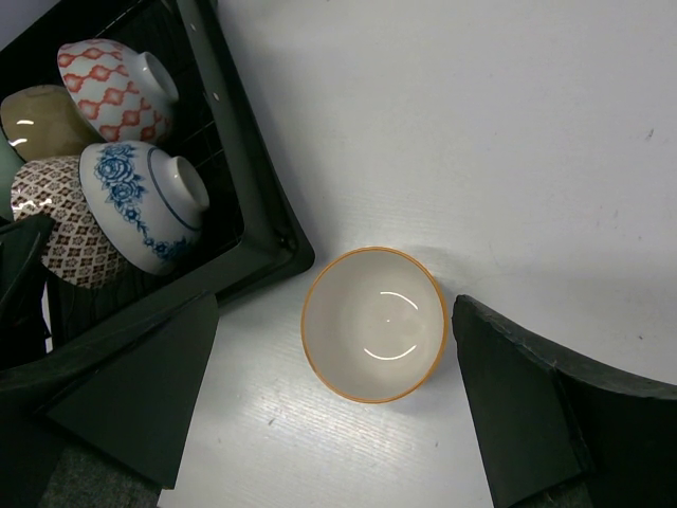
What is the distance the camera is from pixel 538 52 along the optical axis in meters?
0.357

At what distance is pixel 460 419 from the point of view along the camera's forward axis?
31.3 cm

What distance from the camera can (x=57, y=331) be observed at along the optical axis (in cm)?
43.9

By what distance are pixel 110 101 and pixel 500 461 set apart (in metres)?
0.386

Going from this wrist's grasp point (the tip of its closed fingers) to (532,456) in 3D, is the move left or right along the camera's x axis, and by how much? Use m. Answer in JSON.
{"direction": "right", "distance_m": 0.043}

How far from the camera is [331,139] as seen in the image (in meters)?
0.417

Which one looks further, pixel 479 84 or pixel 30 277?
pixel 479 84

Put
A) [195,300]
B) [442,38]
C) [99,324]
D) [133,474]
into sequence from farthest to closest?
[442,38] → [99,324] → [195,300] → [133,474]

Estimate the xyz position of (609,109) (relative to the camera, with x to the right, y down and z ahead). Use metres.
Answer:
(0.208, -0.113, 0.325)

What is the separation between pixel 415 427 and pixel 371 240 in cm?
15.9

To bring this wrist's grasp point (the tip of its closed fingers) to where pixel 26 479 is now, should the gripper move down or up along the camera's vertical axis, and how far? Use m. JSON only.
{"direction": "down", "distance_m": 0.018}

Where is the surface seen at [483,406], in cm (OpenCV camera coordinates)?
(3.8, 4.3, 11.4)

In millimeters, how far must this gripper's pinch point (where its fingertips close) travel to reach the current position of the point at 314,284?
183

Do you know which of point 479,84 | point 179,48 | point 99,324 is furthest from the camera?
point 179,48

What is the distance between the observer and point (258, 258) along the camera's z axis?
32.5cm

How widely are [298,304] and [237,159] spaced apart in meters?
0.141

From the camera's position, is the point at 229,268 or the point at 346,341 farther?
the point at 346,341

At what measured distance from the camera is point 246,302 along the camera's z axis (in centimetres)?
40.8

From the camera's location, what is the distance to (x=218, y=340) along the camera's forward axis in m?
0.411

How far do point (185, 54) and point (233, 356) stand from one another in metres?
0.354

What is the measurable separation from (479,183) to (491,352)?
10.49 inches

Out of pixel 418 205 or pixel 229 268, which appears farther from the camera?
pixel 418 205

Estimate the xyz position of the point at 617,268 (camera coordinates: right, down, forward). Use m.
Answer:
(0.195, 0.012, 0.298)

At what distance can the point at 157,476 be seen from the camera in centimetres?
10.5

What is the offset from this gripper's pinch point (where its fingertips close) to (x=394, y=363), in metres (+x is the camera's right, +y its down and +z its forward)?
(0.044, 0.073, 0.192)

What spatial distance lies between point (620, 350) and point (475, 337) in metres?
0.227

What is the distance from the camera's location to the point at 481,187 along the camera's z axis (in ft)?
1.143
